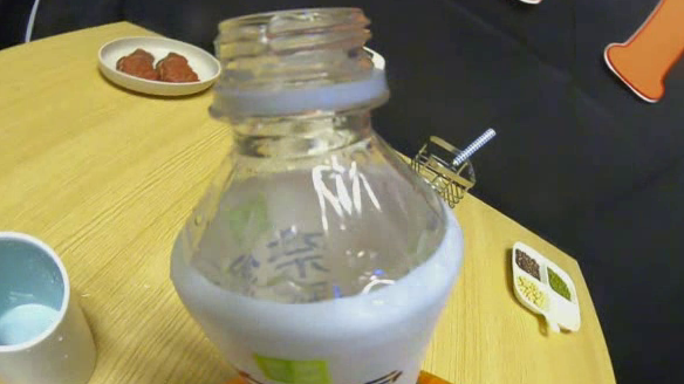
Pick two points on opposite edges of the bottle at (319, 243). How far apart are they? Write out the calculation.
Actual span: about 5.8 cm
Edge pixels: (188, 217), (458, 272)
Span in pixels = sqrt((458 - 188)^2 + (272 - 217)^2) = 276 px
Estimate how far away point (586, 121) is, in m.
0.55
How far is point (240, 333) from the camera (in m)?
0.07
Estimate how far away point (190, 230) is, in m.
0.08
